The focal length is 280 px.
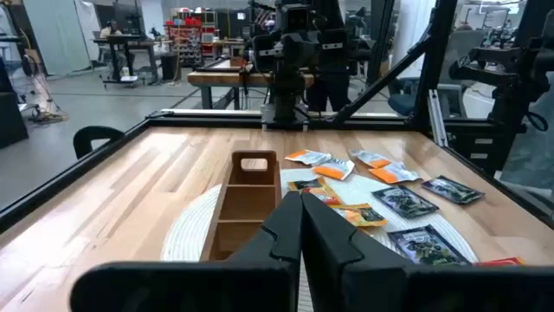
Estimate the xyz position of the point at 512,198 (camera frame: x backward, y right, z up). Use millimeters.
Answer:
(-435, 367, -62)

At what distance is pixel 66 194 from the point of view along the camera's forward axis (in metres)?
0.437

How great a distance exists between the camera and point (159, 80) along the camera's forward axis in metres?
4.369

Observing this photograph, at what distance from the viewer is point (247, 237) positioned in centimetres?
31.7

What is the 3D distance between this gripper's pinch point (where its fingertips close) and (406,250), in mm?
267

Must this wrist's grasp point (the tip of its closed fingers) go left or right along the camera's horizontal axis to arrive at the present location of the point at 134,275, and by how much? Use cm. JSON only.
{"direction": "left", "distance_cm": 2.8}

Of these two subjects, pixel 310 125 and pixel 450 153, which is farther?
pixel 310 125

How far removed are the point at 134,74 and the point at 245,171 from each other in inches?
180.29

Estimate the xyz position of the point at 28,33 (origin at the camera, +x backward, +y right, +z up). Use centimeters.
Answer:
(-324.2, -293.2, 146.0)

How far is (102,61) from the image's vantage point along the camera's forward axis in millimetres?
4283

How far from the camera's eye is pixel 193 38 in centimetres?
373.1

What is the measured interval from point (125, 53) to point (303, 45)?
4353 mm

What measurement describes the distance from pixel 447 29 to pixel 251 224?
0.639 m

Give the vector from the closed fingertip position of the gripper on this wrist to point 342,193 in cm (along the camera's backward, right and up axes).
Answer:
(-33.5, 9.0, -3.6)

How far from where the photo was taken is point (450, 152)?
1.966 feet

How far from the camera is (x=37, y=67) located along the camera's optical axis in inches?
121.03

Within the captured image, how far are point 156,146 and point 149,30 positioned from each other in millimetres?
4277

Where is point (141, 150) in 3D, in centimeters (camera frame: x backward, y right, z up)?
(-60.9, -30.1, 1.8)

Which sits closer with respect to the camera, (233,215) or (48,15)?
(233,215)

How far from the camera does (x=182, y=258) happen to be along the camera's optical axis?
0.312 metres

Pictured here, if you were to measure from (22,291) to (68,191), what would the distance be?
0.208 m

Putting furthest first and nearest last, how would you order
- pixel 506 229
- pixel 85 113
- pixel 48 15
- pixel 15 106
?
pixel 48 15, pixel 85 113, pixel 15 106, pixel 506 229

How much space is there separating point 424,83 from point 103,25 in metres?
4.638

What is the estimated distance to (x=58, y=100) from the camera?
11.832ft

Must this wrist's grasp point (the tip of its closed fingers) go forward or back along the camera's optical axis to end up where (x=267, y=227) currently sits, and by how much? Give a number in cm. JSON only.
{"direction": "back", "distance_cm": 3.6}

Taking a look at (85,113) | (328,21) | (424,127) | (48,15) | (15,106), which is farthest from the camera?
(48,15)
